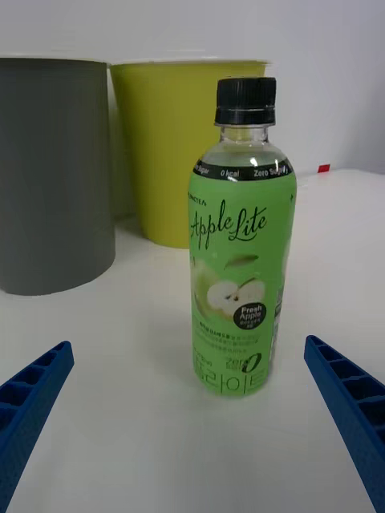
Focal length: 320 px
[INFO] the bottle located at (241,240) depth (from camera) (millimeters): 167
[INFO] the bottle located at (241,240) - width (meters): 0.06
